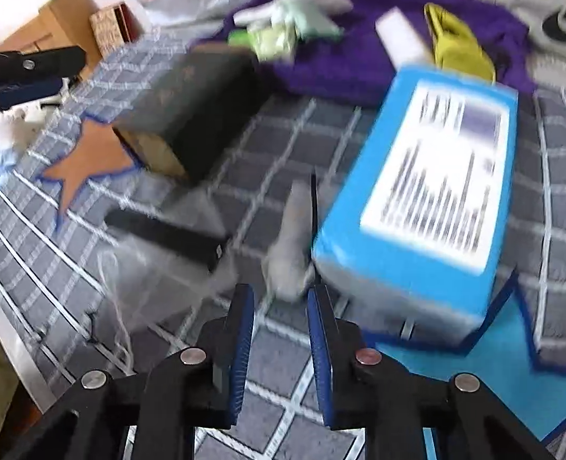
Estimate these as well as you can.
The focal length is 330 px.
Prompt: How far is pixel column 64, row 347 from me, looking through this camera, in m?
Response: around 0.212m

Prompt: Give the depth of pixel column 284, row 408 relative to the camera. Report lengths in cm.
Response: around 16.6cm

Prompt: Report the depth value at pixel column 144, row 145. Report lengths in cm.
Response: around 23.8cm

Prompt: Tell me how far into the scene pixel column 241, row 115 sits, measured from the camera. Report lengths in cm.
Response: around 27.0cm

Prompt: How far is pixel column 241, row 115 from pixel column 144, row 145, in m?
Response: around 0.087m

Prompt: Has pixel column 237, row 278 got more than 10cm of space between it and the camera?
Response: yes

